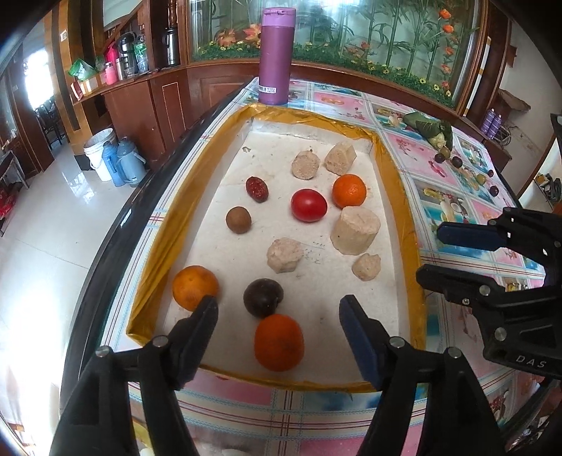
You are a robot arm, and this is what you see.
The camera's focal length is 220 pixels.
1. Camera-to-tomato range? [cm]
18.1 centimeters
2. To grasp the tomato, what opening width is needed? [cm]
3.3 centimeters
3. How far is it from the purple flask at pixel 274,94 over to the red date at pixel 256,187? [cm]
28.5 centimeters
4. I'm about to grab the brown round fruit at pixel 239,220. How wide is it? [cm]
2.1 centimeters
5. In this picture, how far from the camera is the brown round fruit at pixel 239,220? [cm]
17.1 centimeters
